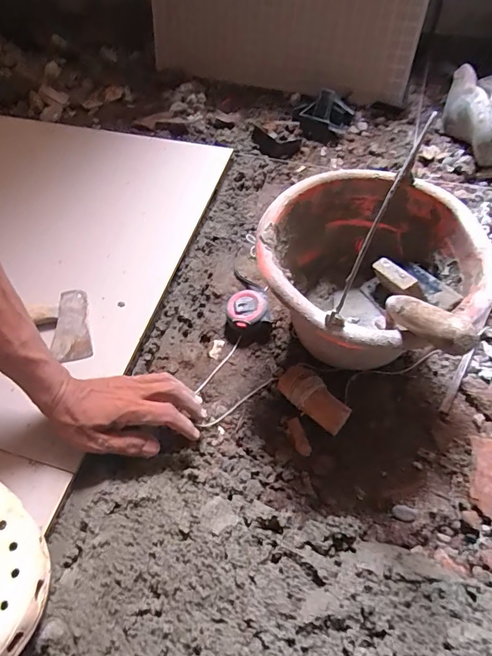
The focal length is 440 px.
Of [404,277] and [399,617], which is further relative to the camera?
[404,277]

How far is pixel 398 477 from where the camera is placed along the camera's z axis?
50.3 cm

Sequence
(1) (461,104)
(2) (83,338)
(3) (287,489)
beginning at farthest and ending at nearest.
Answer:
(1) (461,104)
(2) (83,338)
(3) (287,489)

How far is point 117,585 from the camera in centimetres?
43.7

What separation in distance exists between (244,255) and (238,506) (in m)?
0.38

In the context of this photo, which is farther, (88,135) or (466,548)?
(88,135)

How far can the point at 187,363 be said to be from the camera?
60.4 centimetres

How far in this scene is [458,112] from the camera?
0.77 meters

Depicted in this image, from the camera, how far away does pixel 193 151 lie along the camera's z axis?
0.77m

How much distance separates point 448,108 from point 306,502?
2.430 feet

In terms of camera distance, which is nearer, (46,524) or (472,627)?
(472,627)

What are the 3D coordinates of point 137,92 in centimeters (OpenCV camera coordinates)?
(-27.2, -59.2, 105.1)

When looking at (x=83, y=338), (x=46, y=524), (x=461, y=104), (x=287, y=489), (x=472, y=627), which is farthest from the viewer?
(x=461, y=104)

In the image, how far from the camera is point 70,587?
0.43 m

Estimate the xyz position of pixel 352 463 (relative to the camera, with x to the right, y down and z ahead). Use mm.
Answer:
(121, 153, 512)

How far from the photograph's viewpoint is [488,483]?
1.630ft

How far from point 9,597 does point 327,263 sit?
0.50 meters

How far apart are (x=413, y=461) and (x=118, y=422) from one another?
334mm

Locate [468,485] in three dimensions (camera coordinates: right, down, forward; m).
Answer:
(0.244, 0.170, 0.497)

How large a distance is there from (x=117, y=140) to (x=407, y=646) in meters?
0.84

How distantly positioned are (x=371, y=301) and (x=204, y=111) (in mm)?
627

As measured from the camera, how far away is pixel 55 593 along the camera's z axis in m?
0.43

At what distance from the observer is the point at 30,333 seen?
1.440 ft
